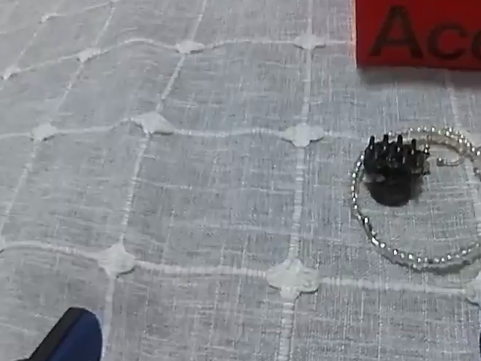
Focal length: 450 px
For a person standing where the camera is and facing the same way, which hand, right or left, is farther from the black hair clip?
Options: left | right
left
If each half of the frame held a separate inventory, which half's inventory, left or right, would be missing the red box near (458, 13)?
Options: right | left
left
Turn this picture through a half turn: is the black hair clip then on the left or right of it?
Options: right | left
left
